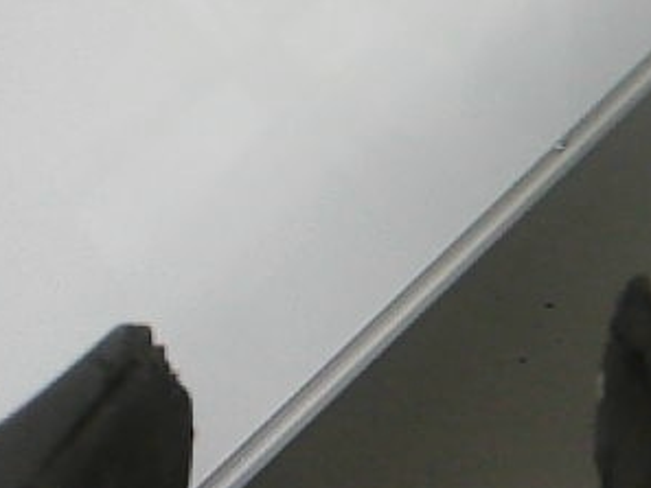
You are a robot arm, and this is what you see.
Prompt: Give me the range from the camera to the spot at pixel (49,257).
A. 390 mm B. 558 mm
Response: A

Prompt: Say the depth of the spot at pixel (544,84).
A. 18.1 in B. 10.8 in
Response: A

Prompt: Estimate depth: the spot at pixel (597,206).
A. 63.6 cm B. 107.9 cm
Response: B

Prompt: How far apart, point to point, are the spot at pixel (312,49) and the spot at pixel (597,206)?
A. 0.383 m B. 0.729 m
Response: B

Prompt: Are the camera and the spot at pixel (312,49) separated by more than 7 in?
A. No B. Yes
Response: B

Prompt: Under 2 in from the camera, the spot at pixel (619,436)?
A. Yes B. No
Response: B

